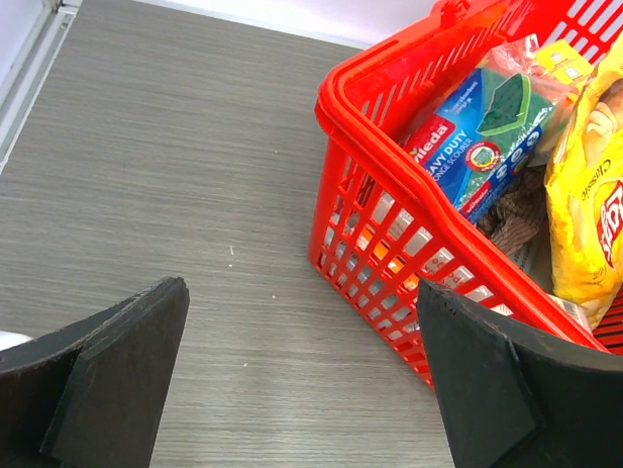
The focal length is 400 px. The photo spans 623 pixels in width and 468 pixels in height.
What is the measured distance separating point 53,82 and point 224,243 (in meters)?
0.292

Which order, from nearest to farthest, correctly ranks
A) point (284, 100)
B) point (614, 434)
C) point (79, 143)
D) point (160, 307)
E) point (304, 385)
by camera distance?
point (614, 434)
point (160, 307)
point (304, 385)
point (79, 143)
point (284, 100)

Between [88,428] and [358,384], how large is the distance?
33.6 centimetres

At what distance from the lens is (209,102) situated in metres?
0.504

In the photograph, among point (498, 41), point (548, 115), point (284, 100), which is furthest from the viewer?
point (284, 100)

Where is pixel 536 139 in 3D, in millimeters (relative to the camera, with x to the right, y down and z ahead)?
(172, -72, 303)

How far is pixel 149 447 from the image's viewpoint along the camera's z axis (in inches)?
4.44

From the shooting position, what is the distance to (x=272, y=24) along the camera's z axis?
1.970 ft

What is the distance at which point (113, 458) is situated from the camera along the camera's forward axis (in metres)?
0.091

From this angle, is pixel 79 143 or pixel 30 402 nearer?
pixel 30 402

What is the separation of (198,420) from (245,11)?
567 millimetres

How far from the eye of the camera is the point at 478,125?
0.307 meters

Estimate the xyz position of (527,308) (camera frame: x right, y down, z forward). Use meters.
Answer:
(0.100, 0.035, 0.182)

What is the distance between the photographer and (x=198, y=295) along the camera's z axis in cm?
39.2

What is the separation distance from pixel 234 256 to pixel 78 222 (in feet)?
0.528

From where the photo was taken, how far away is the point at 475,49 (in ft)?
1.172

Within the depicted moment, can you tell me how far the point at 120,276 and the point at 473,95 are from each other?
0.356 meters

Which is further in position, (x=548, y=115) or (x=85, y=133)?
(x=85, y=133)

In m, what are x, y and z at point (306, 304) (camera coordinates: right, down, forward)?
(-0.005, 0.073, 0.411)

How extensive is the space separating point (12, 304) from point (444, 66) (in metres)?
0.431

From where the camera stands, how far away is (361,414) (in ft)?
1.224

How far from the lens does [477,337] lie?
9.7 centimetres

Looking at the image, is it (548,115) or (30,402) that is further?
(548,115)
